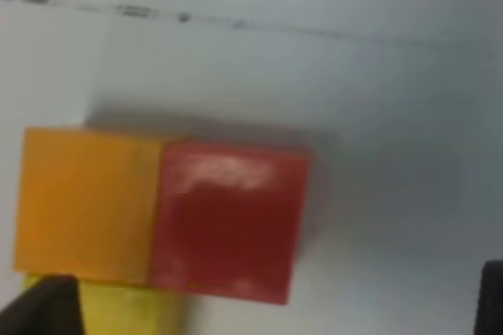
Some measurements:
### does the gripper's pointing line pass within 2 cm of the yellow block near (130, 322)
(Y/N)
N

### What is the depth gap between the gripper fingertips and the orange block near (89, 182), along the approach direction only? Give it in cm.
4.6

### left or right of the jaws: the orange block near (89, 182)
left

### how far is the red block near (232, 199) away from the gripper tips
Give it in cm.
4.1

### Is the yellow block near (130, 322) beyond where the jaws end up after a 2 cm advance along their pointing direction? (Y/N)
Y

